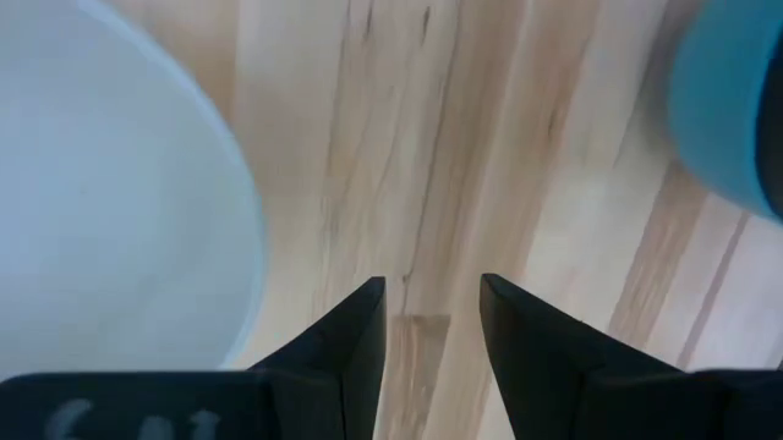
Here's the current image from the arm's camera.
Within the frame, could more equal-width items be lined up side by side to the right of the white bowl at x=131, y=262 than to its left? Yes
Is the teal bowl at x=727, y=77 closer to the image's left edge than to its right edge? No
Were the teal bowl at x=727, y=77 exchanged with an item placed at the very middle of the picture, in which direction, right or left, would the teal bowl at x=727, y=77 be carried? Left
